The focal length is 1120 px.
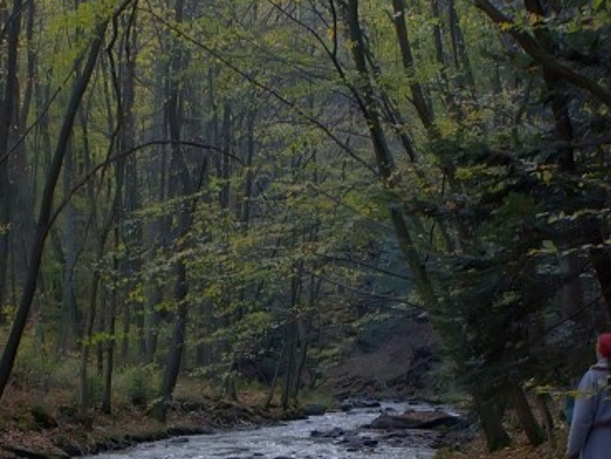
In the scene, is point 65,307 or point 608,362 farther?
point 65,307

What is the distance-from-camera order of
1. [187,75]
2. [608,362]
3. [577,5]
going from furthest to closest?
[187,75]
[577,5]
[608,362]

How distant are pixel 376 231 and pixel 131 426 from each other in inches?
436

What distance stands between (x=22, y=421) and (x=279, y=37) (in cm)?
1031

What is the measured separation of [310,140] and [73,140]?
850 inches

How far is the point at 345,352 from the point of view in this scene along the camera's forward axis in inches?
2207

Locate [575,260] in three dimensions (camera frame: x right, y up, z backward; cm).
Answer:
(303, -36, -1275)

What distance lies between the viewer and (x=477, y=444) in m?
21.3

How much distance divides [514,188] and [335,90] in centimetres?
935

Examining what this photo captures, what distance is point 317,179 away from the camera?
24.7 m

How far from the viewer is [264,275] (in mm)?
22291

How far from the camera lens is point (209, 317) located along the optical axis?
132ft

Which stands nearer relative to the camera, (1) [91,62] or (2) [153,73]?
(1) [91,62]

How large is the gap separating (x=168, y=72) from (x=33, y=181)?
8792mm

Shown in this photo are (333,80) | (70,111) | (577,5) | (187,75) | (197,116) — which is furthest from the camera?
(197,116)

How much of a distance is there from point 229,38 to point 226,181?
9.08ft

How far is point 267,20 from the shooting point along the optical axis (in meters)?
32.7

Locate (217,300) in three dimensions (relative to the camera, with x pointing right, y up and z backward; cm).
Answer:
(-242, -196, -3077)

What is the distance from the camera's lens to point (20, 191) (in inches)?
1460

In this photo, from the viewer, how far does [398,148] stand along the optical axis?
3626 centimetres

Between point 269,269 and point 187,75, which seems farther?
point 187,75

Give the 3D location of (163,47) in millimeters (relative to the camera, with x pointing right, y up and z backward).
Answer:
(-4131, 5250, -32764)

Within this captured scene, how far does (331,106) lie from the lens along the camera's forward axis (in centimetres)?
3643
